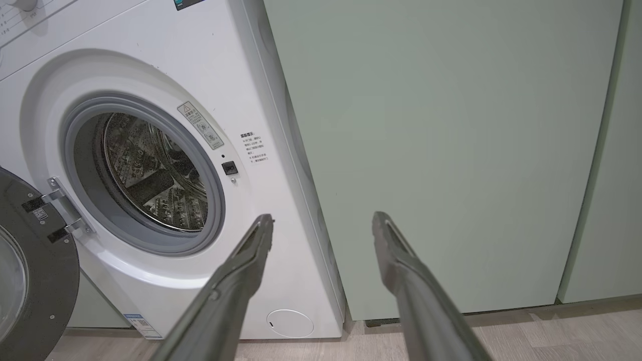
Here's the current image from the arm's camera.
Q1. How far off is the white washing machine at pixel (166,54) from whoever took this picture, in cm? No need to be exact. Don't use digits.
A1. Thirty-four centimetres.

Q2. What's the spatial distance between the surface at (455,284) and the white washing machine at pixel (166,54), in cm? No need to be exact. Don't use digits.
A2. Sixty-three centimetres.

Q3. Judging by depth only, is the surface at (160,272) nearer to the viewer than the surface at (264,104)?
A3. Nope.

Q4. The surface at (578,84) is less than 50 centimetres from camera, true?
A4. Yep.

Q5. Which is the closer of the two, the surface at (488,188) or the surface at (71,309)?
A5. The surface at (488,188).

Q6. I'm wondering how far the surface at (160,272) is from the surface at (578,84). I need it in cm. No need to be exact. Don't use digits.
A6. Eighty-four centimetres.

